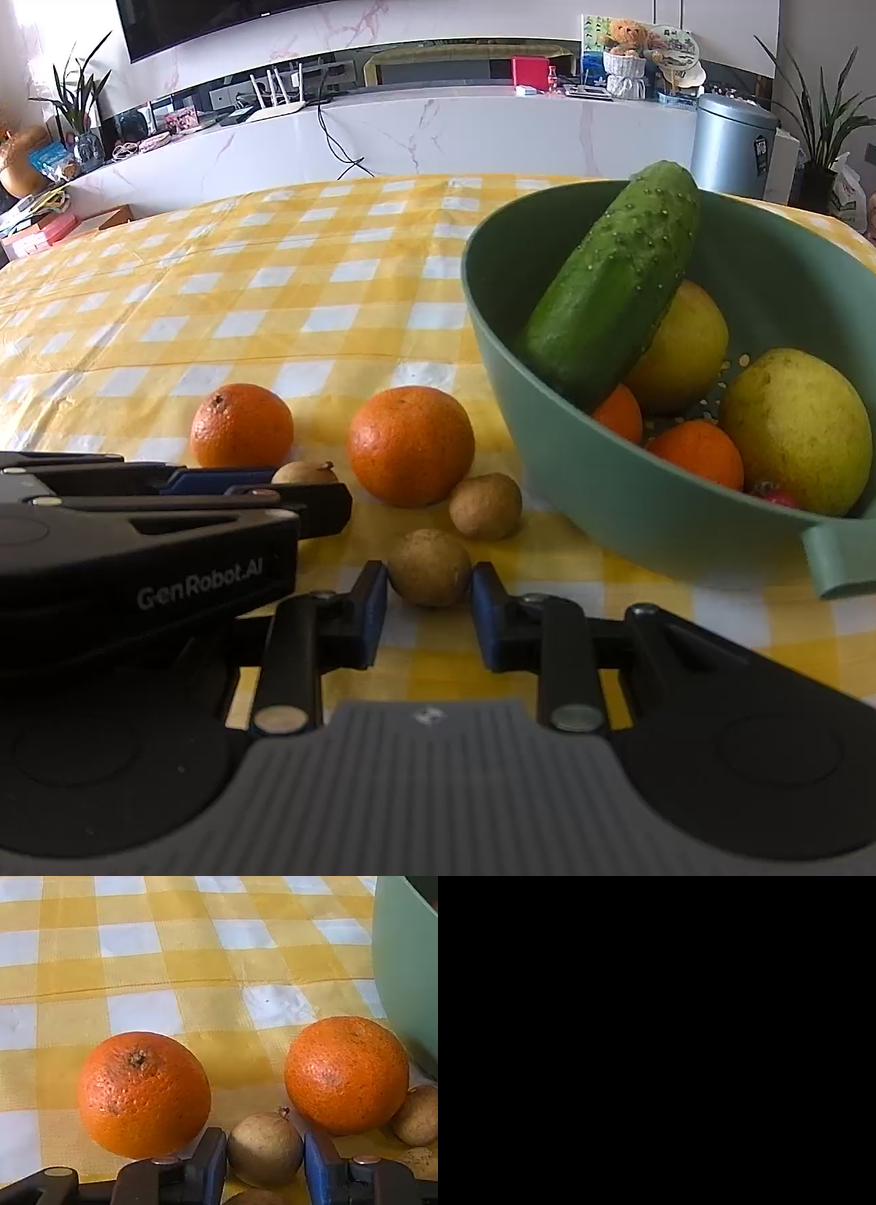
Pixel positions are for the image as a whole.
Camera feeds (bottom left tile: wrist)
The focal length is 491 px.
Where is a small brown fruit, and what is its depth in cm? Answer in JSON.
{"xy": [265, 1151], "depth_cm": 14.5}
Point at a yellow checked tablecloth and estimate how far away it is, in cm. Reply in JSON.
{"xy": [6, 926], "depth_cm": 23.0}
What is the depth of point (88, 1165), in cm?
15.6
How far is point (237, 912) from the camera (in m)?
0.280
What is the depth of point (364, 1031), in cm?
17.7
